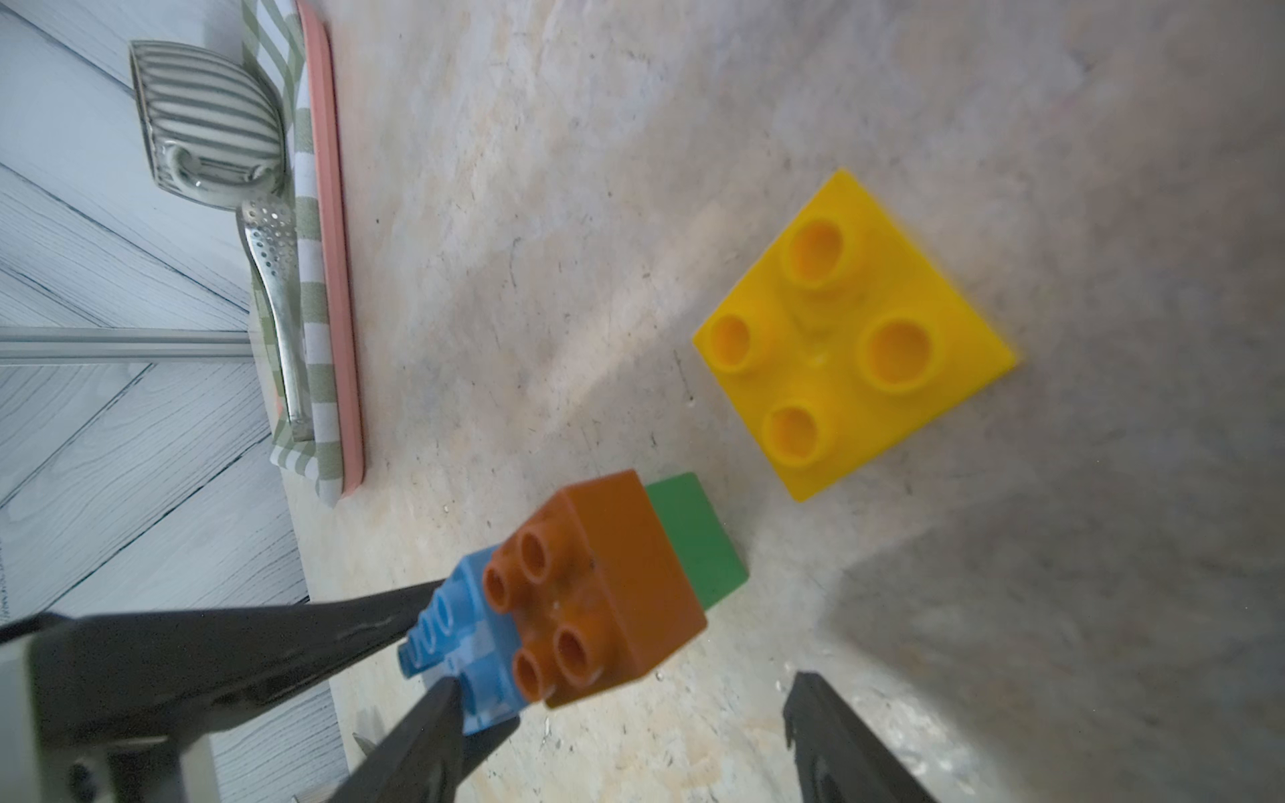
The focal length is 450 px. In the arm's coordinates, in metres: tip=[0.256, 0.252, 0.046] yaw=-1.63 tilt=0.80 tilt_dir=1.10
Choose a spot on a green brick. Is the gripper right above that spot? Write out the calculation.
Green brick: pixel (716, 573)
Going straight down, the gripper lands at: (732, 609)
Offset right in the picture ≈ 0.001 m
Offset up in the picture ≈ 0.014 m
Picture right, in the arm's axes = (cos(yaw), sin(yaw)) = (cos(-1.63), sin(-1.63)) = (-0.059, -0.998)
Picture up, in the arm's axes = (-sin(yaw), cos(yaw)) = (0.998, -0.059)
Move = offset right × picture right + offset up × picture up = 0.001 × (-0.059, -0.998) + 0.014 × (0.998, -0.059) = (0.014, -0.002) m
Target = tip + move = (0.256, 0.252) + (0.014, -0.002) = (0.270, 0.250) m
Distance to move = √(0.014² + (-0.002)²) = 0.014 m
Lined up (within 0.02 m)? 0.014 < 0.02, so yes
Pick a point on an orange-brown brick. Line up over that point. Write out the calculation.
Orange-brown brick: pixel (586, 578)
Going straight down, the gripper lands at: (732, 609)
Offset right in the picture ≈ 0.004 m
Offset up in the picture ≈ 0.030 m
Picture right, in the arm's axes = (cos(yaw), sin(yaw)) = (cos(-1.63), sin(-1.63)) = (-0.059, -0.998)
Picture up, in the arm's axes = (-sin(yaw), cos(yaw)) = (0.998, -0.059)
Move = offset right × picture right + offset up × picture up = 0.004 × (-0.059, -0.998) + 0.030 × (0.998, -0.059) = (0.030, -0.006) m
Target = tip + move = (0.256, 0.252) + (0.030, -0.006) = (0.286, 0.246) m
Distance to move = √(0.030² + (-0.006)²) = 0.031 m
Lined up before the move (within 0.02 m)? 0.031 ≥ 0.02, so no
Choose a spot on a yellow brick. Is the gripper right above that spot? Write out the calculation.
Yellow brick: pixel (845, 346)
Going straight down, the gripper lands at: (732, 609)
Offset right in the picture ≈ 0.037 m
Offset up in the picture ≈ 0.066 m
Picture right, in the arm's axes = (cos(yaw), sin(yaw)) = (cos(-1.63), sin(-1.63)) = (-0.059, -0.998)
Picture up, in the arm's axes = (-sin(yaw), cos(yaw)) = (0.998, -0.059)
Move = offset right × picture right + offset up × picture up = 0.037 × (-0.059, -0.998) + 0.066 × (0.998, -0.059) = (0.064, -0.041) m
Target = tip + move = (0.256, 0.252) + (0.064, -0.041) = (0.320, 0.211) m
Distance to move = √(0.064² + (-0.041)²) = 0.076 m
Lined up (within 0.02 m)? 0.076 ≥ 0.02, so no
